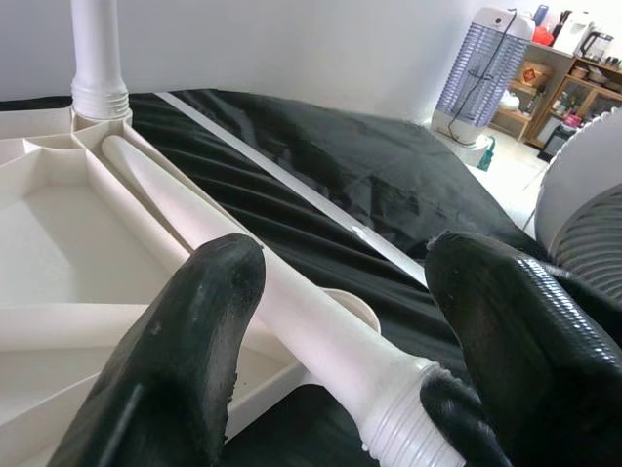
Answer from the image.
Depth-wise, which is further back, point [352, 53] or point [192, 320]?
Answer:
point [352, 53]
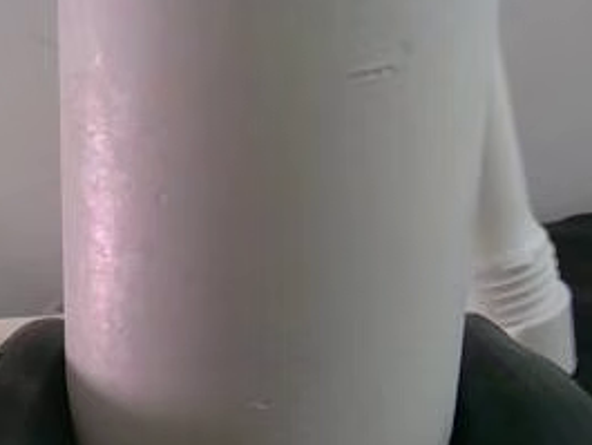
Depth-wise, which is further back, point [220, 63] or point [546, 256]?
Answer:
point [546, 256]
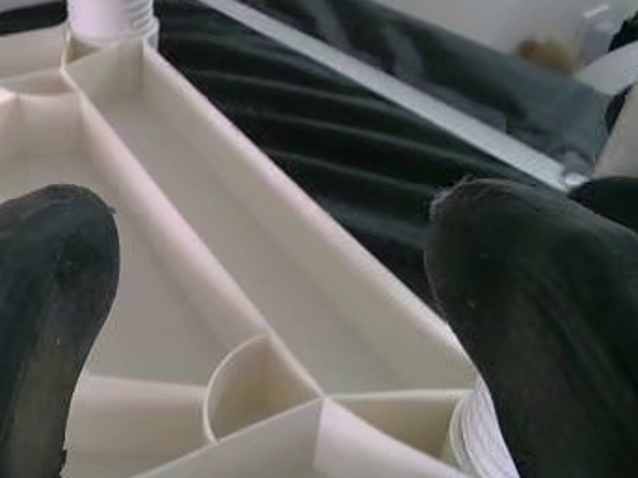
Depth-wise, which is further back, point [402, 97] or point [432, 408]?
Answer:
point [402, 97]
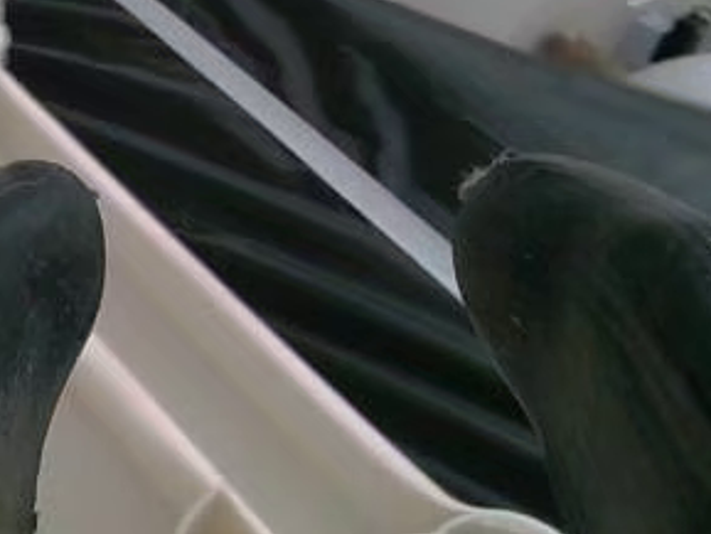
Depth-wise, which is further back, point [311, 131] or point [20, 476]?
Answer:
point [311, 131]
